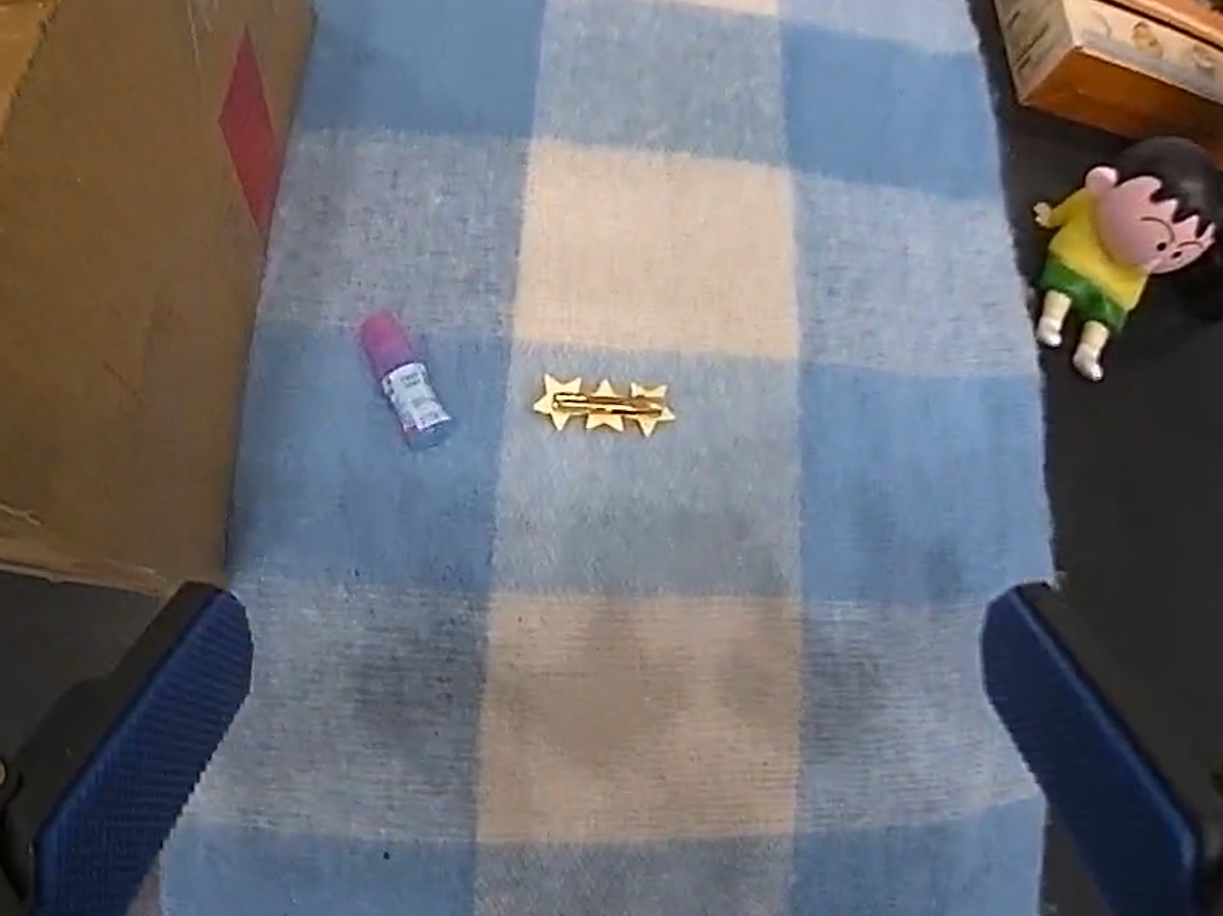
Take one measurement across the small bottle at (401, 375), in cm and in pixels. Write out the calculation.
True size ≈ 5.9 cm
Opposite edges: (372, 316), (435, 442)
Size in the image = √((435 - 372)² + (442 - 316)²) = 141 px
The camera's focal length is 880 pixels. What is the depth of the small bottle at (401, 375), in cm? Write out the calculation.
Distance = focal length · true size / size in the image = 880 · 5.9 / 141 = 36.8 cm
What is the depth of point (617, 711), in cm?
32.9
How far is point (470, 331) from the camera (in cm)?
37.0
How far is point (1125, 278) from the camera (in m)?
0.419
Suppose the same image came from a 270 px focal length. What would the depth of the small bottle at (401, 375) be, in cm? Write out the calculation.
Distance = focal length · true size / size in the image = 270 · 5.9 / 141 = 11.3 cm
